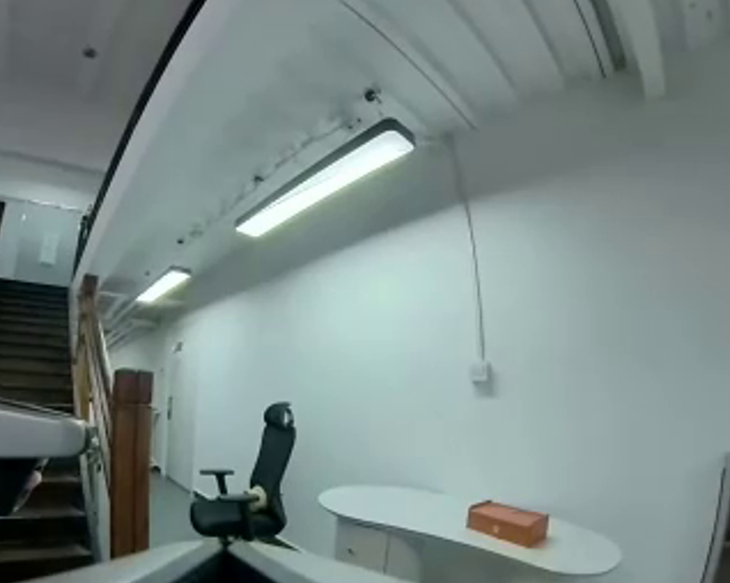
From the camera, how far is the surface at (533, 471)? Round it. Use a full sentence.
In this image, the depth of the surface at (533, 471) is roughly 1.4 m.
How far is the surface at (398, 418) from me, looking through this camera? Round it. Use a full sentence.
The surface at (398, 418) has a depth from the camera of 1.8 m.
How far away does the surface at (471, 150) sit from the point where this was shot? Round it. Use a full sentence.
Measured from the camera, the surface at (471, 150) is 1.9 m away.
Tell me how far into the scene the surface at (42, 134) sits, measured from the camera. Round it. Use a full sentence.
The scene depth at the surface at (42, 134) is 3.9 m.
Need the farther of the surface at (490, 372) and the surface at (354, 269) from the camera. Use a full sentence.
Of the two, the surface at (490, 372) and the surface at (354, 269), the farther is the surface at (354, 269).
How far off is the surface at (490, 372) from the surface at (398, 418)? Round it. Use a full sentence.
distance from the surface at (398, 418) to the surface at (490, 372) is roughly 0.5 m
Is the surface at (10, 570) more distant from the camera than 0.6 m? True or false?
True.
